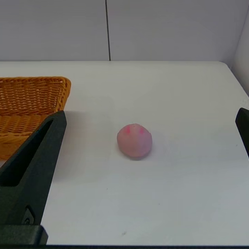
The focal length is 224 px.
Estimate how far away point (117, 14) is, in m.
0.62
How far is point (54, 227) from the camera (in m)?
0.30
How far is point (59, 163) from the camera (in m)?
0.38
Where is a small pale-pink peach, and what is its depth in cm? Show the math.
Location: (135, 140)
Endpoints: (121, 129), (148, 154)
Size in pixels = sqrt((148 - 121)^2 + (154 - 129)^2) = 37 px
True size ≈ 6.2 cm
Depth = focal length * true size / size in pixels = 224 * 6.2 / 37 = 37.5 cm
